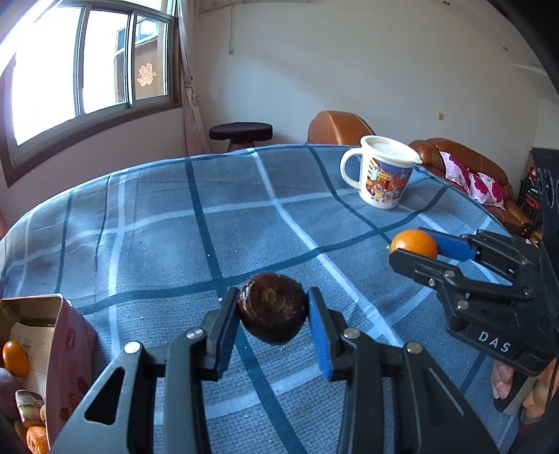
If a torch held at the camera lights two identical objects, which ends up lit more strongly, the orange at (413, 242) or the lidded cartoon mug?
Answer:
the orange
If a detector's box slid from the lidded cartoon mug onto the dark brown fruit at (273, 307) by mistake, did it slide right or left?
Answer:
left
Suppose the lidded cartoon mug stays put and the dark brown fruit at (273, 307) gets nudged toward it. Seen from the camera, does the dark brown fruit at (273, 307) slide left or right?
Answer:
right
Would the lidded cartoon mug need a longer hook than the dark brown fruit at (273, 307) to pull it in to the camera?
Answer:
yes
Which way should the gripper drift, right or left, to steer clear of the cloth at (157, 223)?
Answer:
right
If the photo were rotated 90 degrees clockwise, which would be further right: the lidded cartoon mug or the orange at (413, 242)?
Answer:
the lidded cartoon mug
